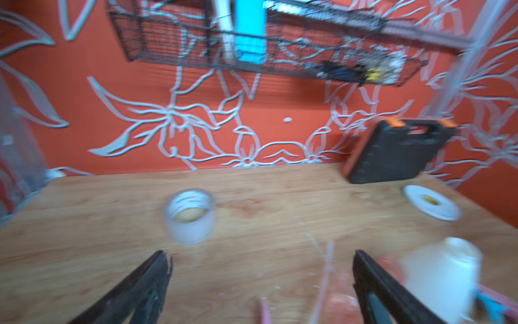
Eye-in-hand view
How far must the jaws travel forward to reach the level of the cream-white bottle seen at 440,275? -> 68 mm
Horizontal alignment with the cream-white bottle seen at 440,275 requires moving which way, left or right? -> right
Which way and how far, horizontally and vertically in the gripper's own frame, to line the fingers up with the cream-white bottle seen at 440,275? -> 209 mm to the right, 125 mm down
